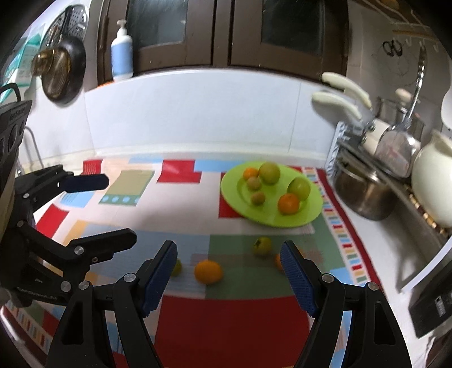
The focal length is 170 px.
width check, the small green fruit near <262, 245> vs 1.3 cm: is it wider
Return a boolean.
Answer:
True
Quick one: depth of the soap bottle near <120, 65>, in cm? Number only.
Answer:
29.0
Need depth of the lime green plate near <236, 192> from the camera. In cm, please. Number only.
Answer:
35.4
